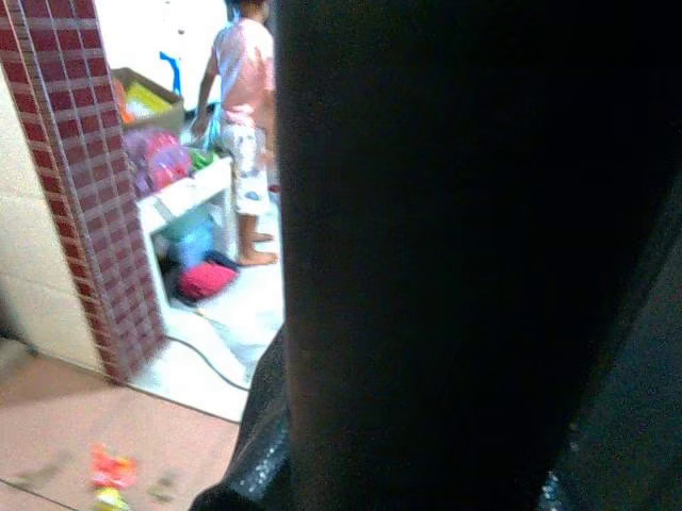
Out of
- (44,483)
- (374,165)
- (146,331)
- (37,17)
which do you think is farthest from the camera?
(146,331)

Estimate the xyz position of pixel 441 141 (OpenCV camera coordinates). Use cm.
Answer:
(1.2, -1.3, 5.3)

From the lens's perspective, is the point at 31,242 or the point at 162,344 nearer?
the point at 31,242

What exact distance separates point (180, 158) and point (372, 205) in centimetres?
128.4

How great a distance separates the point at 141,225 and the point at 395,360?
108.5 cm

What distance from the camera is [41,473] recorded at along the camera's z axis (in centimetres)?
88.5

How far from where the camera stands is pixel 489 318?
0.06 metres

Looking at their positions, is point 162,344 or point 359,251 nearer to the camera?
point 359,251

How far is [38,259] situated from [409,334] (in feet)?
3.64

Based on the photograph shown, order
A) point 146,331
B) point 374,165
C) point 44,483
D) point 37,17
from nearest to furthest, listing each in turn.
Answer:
1. point 374,165
2. point 37,17
3. point 44,483
4. point 146,331

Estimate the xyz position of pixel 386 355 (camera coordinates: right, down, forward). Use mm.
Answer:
(7, 16, 65)

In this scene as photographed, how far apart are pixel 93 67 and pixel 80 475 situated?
2.677 ft

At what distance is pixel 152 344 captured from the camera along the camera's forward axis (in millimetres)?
1158

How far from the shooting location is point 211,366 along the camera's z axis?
1.17 meters

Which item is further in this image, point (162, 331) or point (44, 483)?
point (162, 331)

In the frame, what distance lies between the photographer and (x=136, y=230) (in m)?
1.02

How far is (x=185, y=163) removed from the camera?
49.47 inches

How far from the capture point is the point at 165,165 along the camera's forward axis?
1.17 meters

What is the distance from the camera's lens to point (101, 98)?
85.8 centimetres

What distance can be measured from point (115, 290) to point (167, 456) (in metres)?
0.39

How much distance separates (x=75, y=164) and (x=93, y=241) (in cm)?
16.5

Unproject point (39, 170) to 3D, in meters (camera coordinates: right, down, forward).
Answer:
(-0.561, -0.142, 0.806)

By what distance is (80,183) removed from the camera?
84.6 cm
